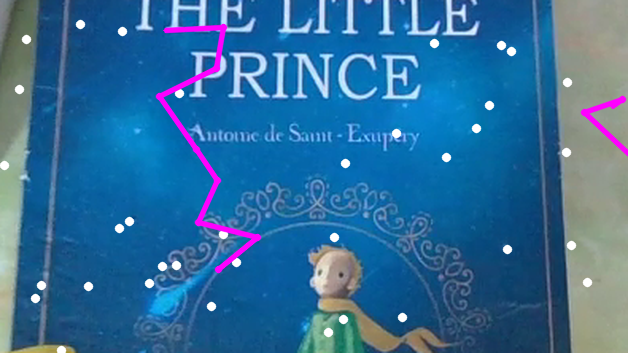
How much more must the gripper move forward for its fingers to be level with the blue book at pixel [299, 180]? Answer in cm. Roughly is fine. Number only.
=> 8
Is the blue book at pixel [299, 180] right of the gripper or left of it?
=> left
